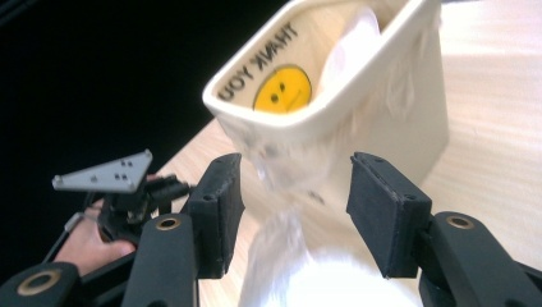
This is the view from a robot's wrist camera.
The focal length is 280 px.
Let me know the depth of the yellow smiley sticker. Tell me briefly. The camera is 309 mm from the yellow smiley sticker.
